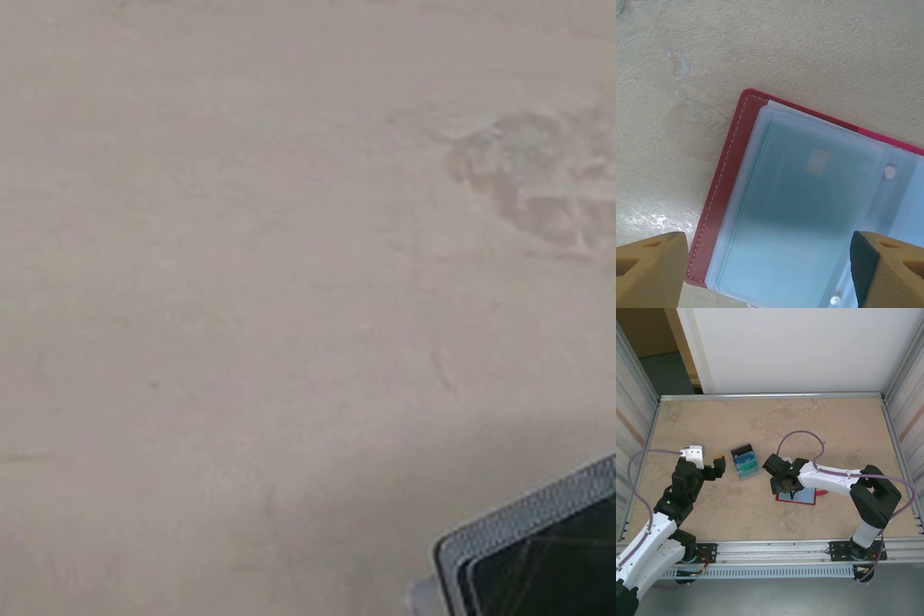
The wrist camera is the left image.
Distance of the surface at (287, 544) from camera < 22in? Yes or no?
yes
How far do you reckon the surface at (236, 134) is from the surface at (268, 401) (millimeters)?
That's roughly 127mm.
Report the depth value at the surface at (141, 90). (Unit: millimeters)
The surface at (141, 90) sits about 471mm away.
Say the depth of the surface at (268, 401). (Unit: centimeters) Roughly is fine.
I'd say 37cm.
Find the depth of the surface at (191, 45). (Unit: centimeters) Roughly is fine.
Around 50cm.
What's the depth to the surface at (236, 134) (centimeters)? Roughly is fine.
The depth is 46cm.
